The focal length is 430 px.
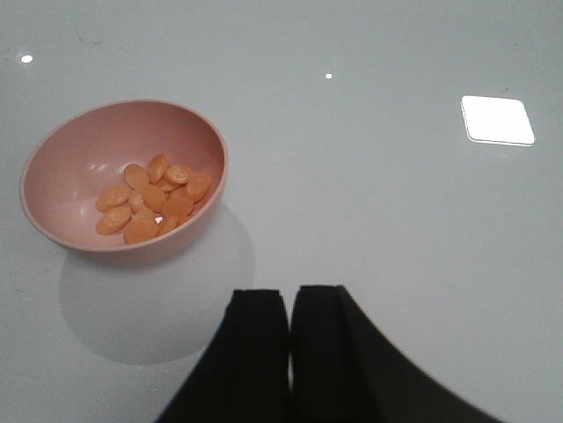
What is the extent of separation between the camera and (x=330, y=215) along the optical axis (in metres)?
0.34

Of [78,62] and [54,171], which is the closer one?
[54,171]

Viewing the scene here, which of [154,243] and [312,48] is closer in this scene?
[154,243]

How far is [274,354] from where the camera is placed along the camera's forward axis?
9.3 centimetres

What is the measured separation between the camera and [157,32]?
0.48m

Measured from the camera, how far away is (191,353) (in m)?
0.27

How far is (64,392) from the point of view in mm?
260

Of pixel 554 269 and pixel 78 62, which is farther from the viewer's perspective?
pixel 78 62

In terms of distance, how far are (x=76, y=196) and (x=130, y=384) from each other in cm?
14.1

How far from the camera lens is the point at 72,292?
297 mm

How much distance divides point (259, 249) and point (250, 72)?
0.21m

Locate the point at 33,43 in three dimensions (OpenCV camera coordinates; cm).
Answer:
(-26.3, -16.8, 46.8)

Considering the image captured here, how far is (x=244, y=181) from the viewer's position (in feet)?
1.17

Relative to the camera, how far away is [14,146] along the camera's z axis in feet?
1.23

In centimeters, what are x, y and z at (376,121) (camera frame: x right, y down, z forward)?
(9.1, -7.5, 40.6)

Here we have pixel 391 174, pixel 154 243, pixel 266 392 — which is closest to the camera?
pixel 266 392

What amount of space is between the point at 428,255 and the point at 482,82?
0.22 meters

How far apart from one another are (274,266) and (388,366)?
23.0cm

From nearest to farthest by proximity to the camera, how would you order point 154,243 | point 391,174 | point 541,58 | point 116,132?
point 154,243, point 116,132, point 391,174, point 541,58

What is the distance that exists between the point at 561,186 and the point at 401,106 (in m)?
0.15

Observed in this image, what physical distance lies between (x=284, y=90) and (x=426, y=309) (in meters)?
0.25

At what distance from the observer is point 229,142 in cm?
38.5

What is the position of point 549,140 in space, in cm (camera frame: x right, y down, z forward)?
(24.4, -5.5, 39.5)
